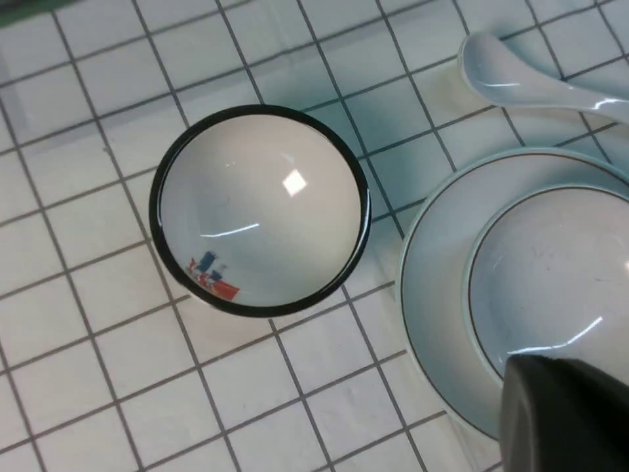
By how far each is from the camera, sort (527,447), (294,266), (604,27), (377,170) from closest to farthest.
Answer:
(527,447) → (294,266) → (377,170) → (604,27)

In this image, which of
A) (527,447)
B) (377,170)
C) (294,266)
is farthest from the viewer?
(377,170)

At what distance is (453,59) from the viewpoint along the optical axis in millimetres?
379

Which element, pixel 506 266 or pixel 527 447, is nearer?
pixel 527 447

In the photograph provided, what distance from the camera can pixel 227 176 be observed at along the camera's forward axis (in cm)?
32.4

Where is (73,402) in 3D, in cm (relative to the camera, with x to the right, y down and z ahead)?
(-13.2, 9.1, 32.7)

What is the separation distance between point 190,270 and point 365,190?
0.321 feet

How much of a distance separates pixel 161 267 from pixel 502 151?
21.1 centimetres

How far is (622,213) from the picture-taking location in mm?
327

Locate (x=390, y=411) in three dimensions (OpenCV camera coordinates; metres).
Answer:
(0.044, 0.100, 0.337)

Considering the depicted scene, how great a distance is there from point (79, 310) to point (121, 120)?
4.48 inches

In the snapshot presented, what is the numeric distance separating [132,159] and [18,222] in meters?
0.072

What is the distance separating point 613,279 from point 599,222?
0.121 feet

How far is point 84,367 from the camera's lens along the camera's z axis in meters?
0.331

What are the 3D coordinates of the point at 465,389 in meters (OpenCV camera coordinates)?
(0.085, 0.086, 0.329)

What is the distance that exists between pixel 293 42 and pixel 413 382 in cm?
22.0

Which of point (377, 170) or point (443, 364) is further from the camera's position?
point (377, 170)

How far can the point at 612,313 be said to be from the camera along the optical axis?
34.5cm

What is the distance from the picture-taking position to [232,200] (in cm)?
32.8

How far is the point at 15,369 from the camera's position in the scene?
329 mm

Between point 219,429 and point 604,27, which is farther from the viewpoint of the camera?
point 604,27

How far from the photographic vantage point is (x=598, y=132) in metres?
0.379

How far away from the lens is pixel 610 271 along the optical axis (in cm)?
34.6
